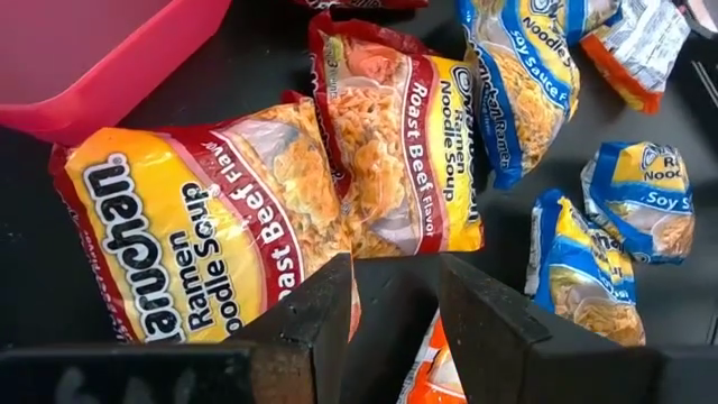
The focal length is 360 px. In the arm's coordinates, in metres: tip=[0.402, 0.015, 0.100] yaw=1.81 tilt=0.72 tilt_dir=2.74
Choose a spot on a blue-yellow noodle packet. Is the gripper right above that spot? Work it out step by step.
Blue-yellow noodle packet: pixel (634, 175)
Going straight down, the gripper lands at: (294, 274)
Gap right in the picture ≈ 0.272 m
Gap up in the picture ≈ 0.083 m
Picture right, in the arm's axes = (cos(yaw), sin(yaw)) = (cos(1.81), sin(1.81)) = (-0.237, 0.972)
Picture up, in the arm's axes = (-sin(yaw), cos(yaw)) = (-0.972, -0.237)
Move = gap right × picture right + gap up × picture up = 0.272 × (-0.237, 0.972) + 0.083 × (-0.972, -0.237) = (-0.145, 0.245) m
New position = tip + move = (0.402, 0.015) + (-0.145, 0.245) = (0.257, 0.260) m
Distance to move = √((-0.145)² + 0.245²) = 0.285 m
Lined up (within 0.02 m)? 0.285 ≥ 0.02, so no
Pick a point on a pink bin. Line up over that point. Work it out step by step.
Pink bin: pixel (91, 51)
Going straight down, the gripper lands at: (294, 274)
Gap right in the picture ≈ -0.103 m
Gap up in the picture ≈ 0.101 m
Picture right, in the arm's axes = (cos(yaw), sin(yaw)) = (cos(1.81), sin(1.81)) = (-0.237, 0.972)
Picture up, in the arm's axes = (-sin(yaw), cos(yaw)) = (-0.972, -0.237)
Move = gap right × picture right + gap up × picture up = -0.103 × (-0.237, 0.972) + 0.101 × (-0.972, -0.237) = (-0.074, -0.124) m
New position = tip + move = (0.402, 0.015) + (-0.074, -0.124) = (0.328, -0.109) m
Distance to move = √((-0.074)² + (-0.124)²) = 0.144 m
Lined up to begin with (within 0.02 m)? 0.144 ≥ 0.02, so no
